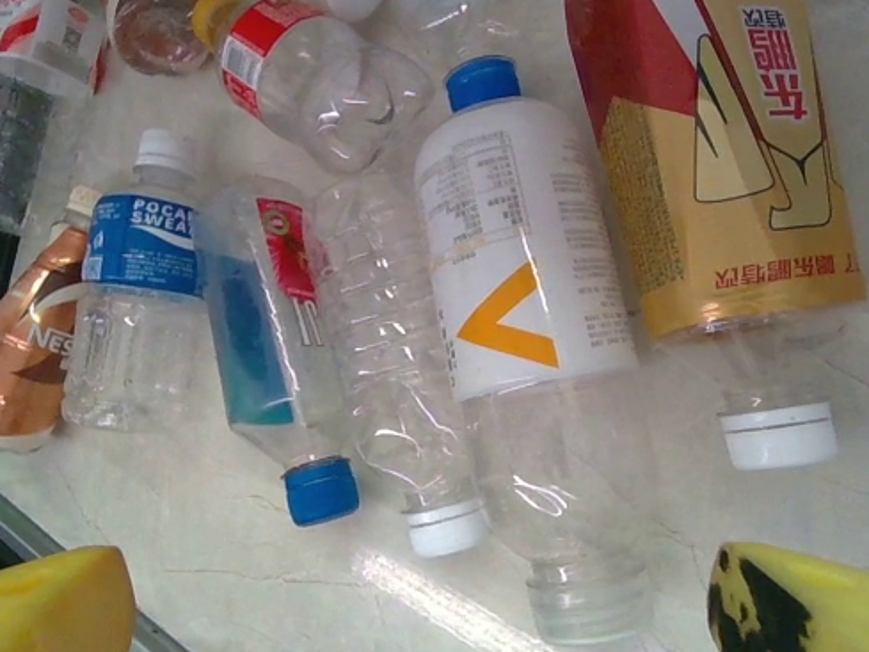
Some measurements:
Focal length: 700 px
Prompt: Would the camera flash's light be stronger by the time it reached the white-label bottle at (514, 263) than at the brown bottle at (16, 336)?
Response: Yes

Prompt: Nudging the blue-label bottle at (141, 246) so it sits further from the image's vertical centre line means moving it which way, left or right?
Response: Left

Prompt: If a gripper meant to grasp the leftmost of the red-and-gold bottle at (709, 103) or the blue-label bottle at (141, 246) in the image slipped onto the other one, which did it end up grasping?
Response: The red-and-gold bottle

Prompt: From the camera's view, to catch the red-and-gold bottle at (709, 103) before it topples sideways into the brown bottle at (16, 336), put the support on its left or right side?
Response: Left

